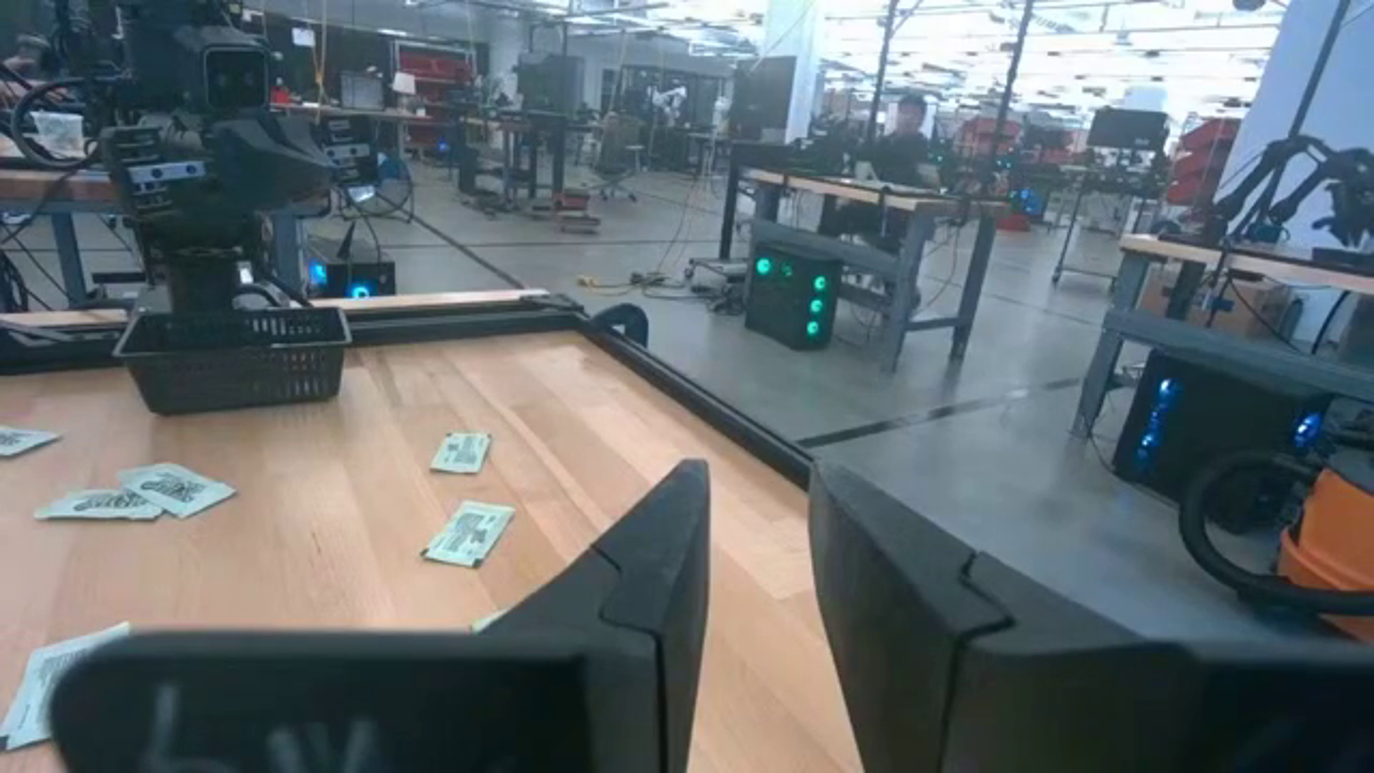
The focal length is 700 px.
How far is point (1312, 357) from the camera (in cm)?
226.1
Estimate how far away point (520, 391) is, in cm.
63.7
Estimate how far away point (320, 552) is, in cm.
39.4
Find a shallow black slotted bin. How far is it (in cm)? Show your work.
Pixel: (241, 357)
Edge pixels: (231, 315), (235, 407)
Apparent size = √((235 - 231)² + (407 - 315)²) = 92 px
Actual size ≈ 7.4 cm
Distance = focal length · actual size / apparent size = 700 · 7.4 / 92 = 56.3 cm
